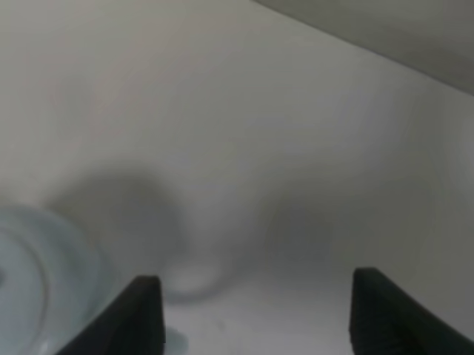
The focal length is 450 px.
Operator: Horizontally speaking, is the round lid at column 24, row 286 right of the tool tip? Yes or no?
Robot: no
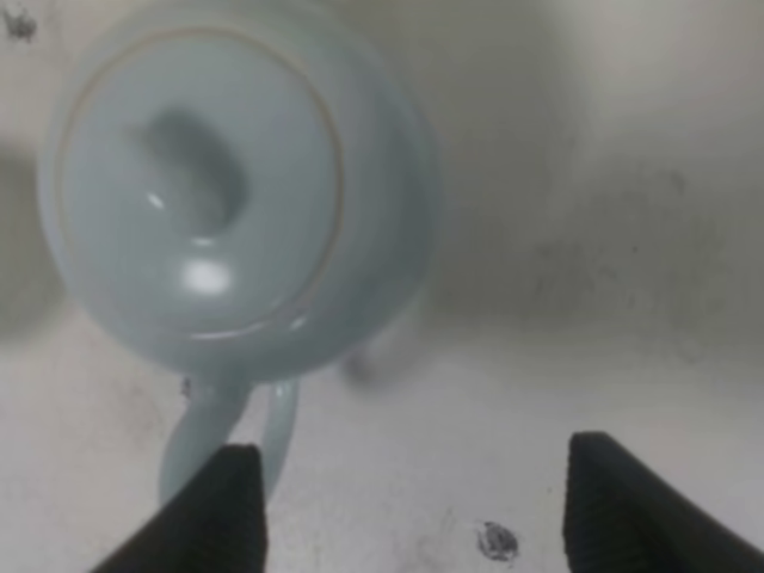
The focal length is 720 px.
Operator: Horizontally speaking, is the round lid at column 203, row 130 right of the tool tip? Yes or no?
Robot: no
